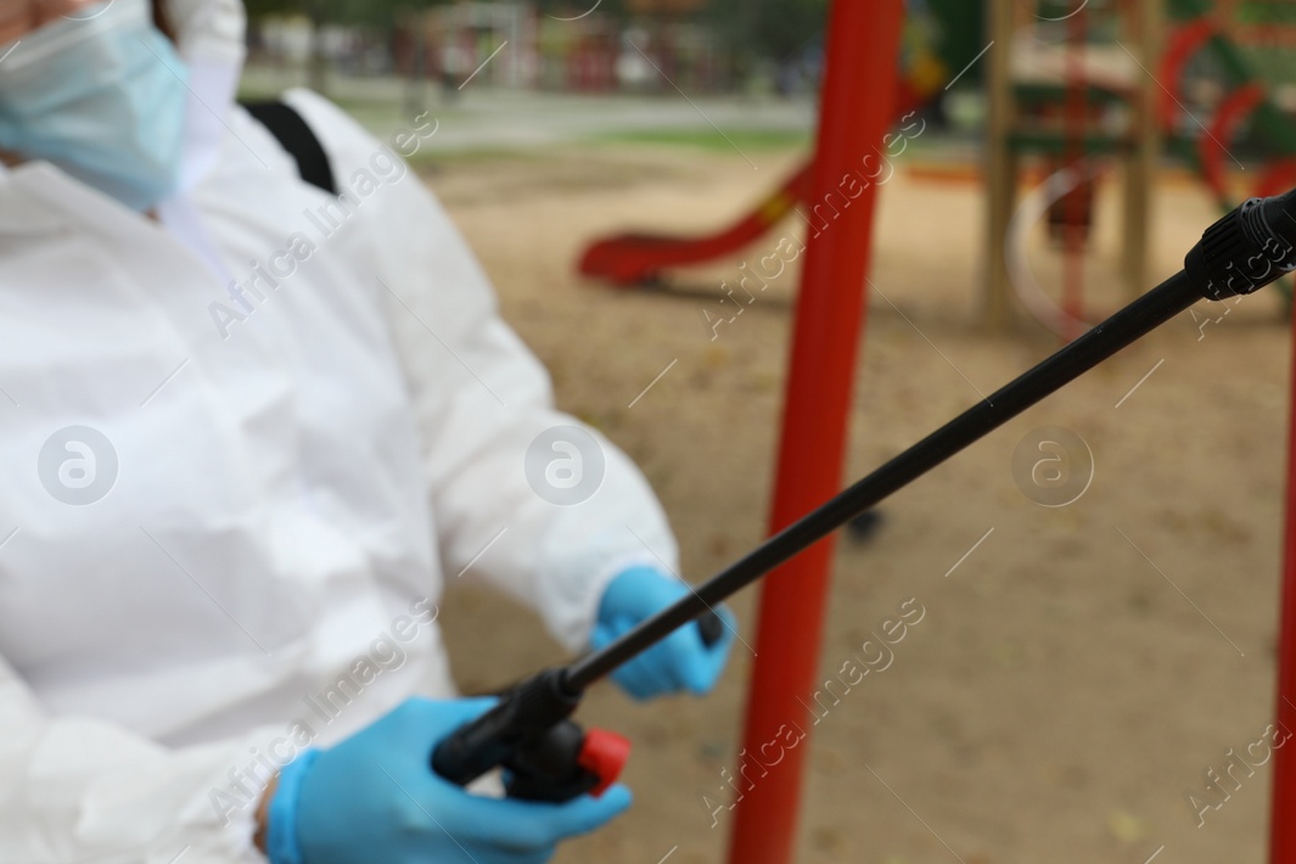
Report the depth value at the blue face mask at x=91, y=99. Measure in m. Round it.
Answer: 1.3 metres
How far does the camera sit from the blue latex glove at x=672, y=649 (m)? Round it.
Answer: 1.3 metres
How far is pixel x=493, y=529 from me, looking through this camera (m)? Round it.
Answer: 1.4 metres
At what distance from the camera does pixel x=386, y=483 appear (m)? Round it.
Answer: 1.3 metres
